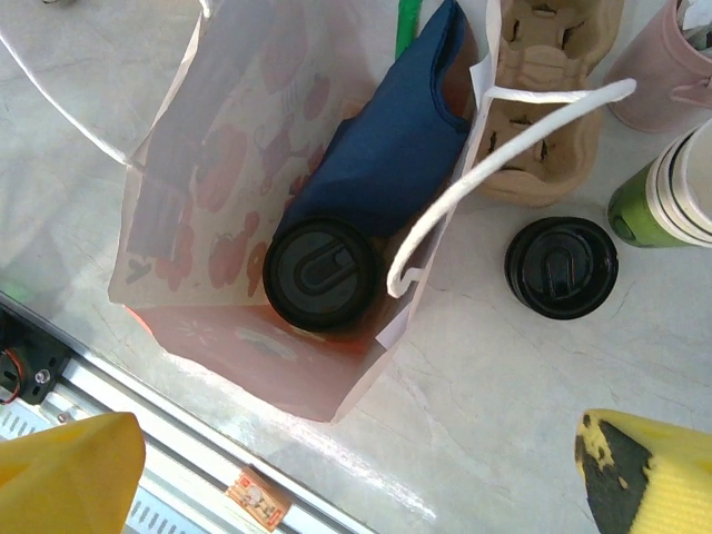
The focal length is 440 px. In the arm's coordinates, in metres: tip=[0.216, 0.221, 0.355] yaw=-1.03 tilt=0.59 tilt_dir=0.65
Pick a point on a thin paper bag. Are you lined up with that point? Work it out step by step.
Thin paper bag: at (211, 167)
Going straight down, the gripper lands at: (382, 346)
Gap right in the image ≈ -0.092 m
Gap up in the image ≈ 0.113 m
Image right, in the arm's axes = (cos(yaw), sin(yaw)) = (cos(-1.03), sin(-1.03)) = (0.515, -0.857)
Image up, in the arm's axes = (-sin(yaw), cos(yaw)) = (0.857, 0.515)
Move = gap right · image right + gap up · image up = -0.092 · (0.515, -0.857) + 0.113 · (0.857, 0.515) = (0.049, 0.137) m
Goal = tip + move = (0.216, 0.221) + (0.049, 0.137) = (0.265, 0.358) m
Length of the move = √(0.049² + 0.137²) = 0.145 m
Lined up (within 0.02 m)? 0.145 ≥ 0.02, so no
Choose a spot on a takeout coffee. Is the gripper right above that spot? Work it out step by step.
Takeout coffee: at (323, 273)
Going straight down, the gripper lands at: (382, 346)
Gap right in the image ≈ -0.041 m
Gap up in the image ≈ 0.061 m
Image right, in the arm's axes = (cos(yaw), sin(yaw)) = (cos(-1.03), sin(-1.03)) = (0.515, -0.857)
Image up, in the arm's axes = (-sin(yaw), cos(yaw)) = (0.857, 0.515)
Move = gap right · image right + gap up · image up = -0.041 · (0.515, -0.857) + 0.061 · (0.857, 0.515) = (0.031, 0.067) m
Goal = tip + move = (0.216, 0.221) + (0.031, 0.067) = (0.247, 0.288) m
Length of the move = √(0.031² + 0.067²) = 0.074 m
Lined up (within 0.02 m)? 0.074 ≥ 0.02, so no
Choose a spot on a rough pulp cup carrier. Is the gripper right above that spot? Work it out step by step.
Rough pulp cup carrier: at (544, 65)
Going straight down, the gripper lands at: (382, 346)
Gap right in the image ≈ 0.139 m
Gap up in the image ≈ 0.233 m
Image right, in the arm's axes = (cos(yaw), sin(yaw)) = (cos(-1.03), sin(-1.03)) = (0.515, -0.857)
Image up, in the arm's axes = (-sin(yaw), cos(yaw)) = (0.857, 0.515)
Move = gap right · image right + gap up · image up = 0.139 · (0.515, -0.857) + 0.233 · (0.857, 0.515) = (0.271, 0.001) m
Goal = tip + move = (0.216, 0.221) + (0.271, 0.001) = (0.487, 0.222) m
Length of the move = √(0.271² + 0.001²) = 0.271 m
Lined up (within 0.02 m)? 0.271 ≥ 0.02, so no
